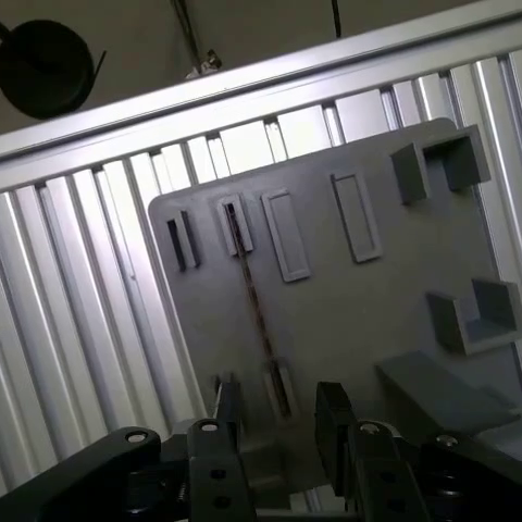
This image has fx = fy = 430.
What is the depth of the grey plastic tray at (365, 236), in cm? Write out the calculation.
Real span ≈ 20.8 cm
Opposite edges: (190, 354), (495, 268)
Span in the image = √((495 - 190)² + (354 - 268)²) = 317 px
Depth = focal length · real span / span in the image = 430 · 20.8 / 317 = 28.2 cm
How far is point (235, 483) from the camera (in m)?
0.09
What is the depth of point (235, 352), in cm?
28.2
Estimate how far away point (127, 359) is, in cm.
29.0
